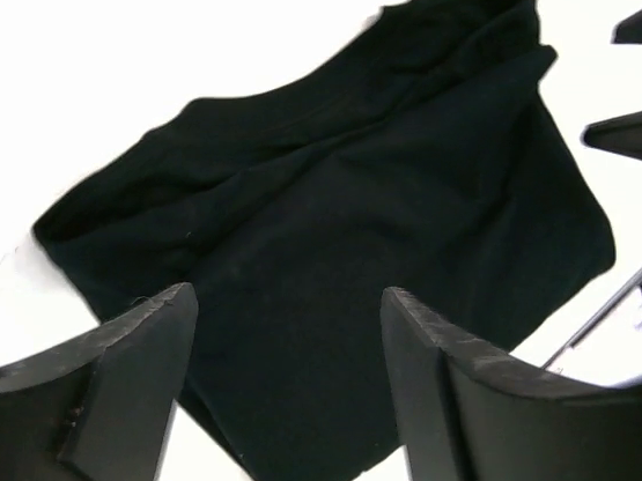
range to point (336, 74) (cm): 25
range to point (149, 192) (cm): 22
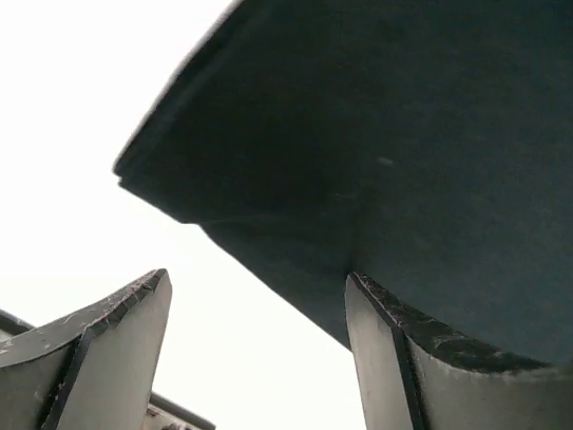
range to point (310, 205) (cm): 14
range to point (330, 248) (cm): 15
